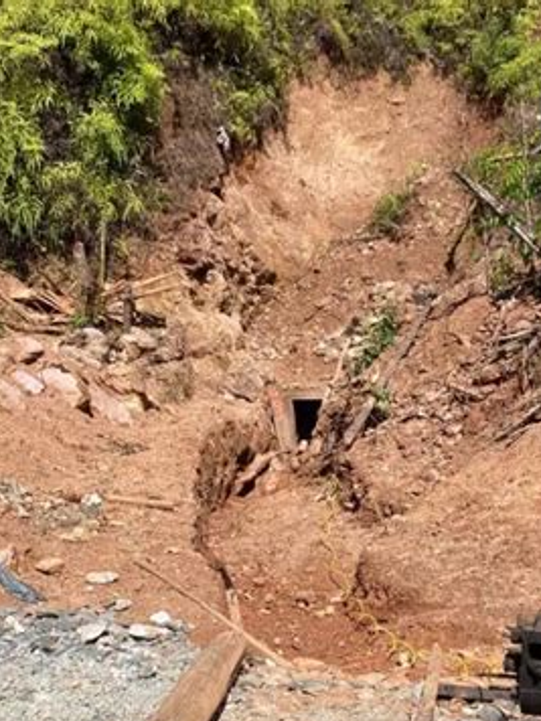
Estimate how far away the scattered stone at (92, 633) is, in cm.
485.5
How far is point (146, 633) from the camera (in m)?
4.945
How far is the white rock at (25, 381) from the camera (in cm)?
851.2
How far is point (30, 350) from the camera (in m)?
8.945
